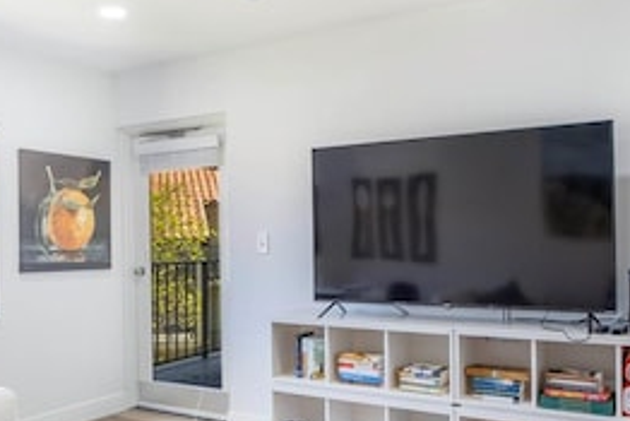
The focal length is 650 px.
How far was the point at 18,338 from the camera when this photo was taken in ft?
13.0

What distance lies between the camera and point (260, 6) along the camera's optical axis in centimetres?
358

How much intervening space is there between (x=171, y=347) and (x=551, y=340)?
290 cm

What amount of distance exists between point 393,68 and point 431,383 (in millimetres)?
1768

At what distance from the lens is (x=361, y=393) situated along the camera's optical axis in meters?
3.43

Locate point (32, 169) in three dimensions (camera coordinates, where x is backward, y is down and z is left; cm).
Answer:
(-413, -26, 188)

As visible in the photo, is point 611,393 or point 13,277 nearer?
point 611,393

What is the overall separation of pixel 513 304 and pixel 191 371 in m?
2.62

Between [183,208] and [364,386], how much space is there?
2063 mm

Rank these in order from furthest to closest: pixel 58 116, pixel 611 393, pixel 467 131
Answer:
1. pixel 58 116
2. pixel 467 131
3. pixel 611 393

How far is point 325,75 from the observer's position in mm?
4070

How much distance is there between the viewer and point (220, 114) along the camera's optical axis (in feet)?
14.6

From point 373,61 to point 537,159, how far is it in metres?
1.18

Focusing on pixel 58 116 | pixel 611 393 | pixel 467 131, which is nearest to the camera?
pixel 611 393

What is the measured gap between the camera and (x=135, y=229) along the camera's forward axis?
488 cm

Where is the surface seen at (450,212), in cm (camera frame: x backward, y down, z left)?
(-340, 2, -65)

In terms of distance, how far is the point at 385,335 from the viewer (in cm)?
344

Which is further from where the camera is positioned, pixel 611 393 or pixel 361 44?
pixel 361 44

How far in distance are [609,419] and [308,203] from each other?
1.98 metres

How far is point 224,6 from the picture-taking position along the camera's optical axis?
11.6 feet

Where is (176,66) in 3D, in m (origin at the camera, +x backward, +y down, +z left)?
(-4.58, -1.00, 1.00)

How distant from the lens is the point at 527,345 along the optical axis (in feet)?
11.2
